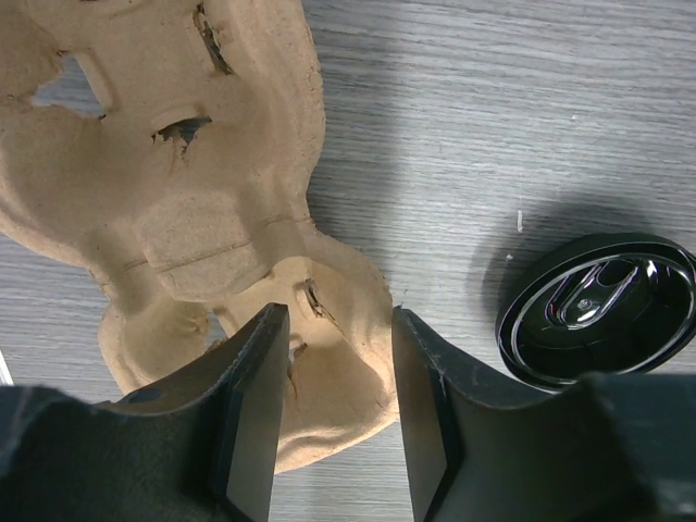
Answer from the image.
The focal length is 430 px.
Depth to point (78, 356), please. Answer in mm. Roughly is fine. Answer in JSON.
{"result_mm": 218}
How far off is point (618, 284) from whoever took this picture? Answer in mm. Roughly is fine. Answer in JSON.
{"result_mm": 192}
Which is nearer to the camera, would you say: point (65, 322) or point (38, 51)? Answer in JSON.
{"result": "point (38, 51)"}
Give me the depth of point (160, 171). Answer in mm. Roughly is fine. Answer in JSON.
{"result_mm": 137}
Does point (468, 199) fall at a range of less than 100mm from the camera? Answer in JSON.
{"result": false}
